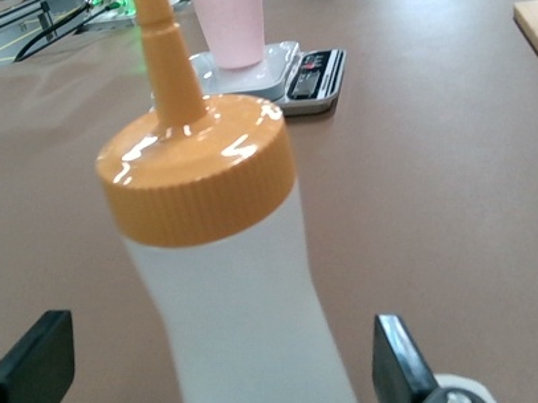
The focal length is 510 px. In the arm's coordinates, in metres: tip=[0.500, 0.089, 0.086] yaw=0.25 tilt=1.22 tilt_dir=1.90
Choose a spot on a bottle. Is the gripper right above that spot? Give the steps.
Bottle: pixel (233, 321)
Going straight down, the gripper lands at: (227, 324)
Gap right in the image: about 0.008 m
Gap up in the image: about -0.021 m
Image right, in the arm's axes = (cos(yaw), sin(yaw)) = (cos(0.25), sin(0.25)) = (0.969, 0.247)
Image up, in the arm's axes = (-sin(yaw), cos(yaw)) = (-0.247, 0.969)
Move = gap right * image right + gap up * image up = 0.008 * (0.969, 0.247) + (-0.021) * (-0.247, 0.969) = (0.013, -0.018) m
Target = tip + move = (0.500, 0.089) + (0.013, -0.018) = (0.513, 0.071) m
Length of the move = sqrt(0.013^2 + (-0.018)^2) = 0.022 m
Lined up (within 0.02 m)? 0.022 >= 0.02, so no
